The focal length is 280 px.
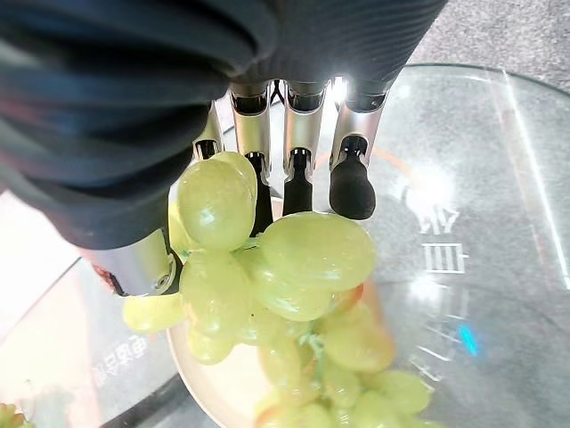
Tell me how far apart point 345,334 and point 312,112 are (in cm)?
9.9

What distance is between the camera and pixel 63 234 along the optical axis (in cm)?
6.4

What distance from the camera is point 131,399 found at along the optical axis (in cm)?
32.8

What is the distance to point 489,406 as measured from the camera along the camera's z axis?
180 mm

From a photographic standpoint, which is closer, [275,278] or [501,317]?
[275,278]

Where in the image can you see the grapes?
(277, 266)

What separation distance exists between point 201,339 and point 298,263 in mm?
38

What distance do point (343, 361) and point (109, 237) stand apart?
0.350ft

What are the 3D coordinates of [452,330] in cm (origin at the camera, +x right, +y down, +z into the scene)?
(12.1, 7.0, 19.2)

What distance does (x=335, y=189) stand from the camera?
10.9 cm

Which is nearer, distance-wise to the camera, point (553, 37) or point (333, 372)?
point (333, 372)

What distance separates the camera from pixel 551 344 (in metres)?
0.172

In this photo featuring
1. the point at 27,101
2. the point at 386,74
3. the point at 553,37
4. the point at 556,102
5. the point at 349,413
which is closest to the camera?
the point at 27,101

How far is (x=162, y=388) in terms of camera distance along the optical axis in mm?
309

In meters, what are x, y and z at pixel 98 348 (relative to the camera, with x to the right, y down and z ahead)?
(-0.224, 0.155, 0.361)

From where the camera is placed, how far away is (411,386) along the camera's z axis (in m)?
0.135

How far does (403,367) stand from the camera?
0.653 ft

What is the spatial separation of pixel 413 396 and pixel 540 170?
160mm
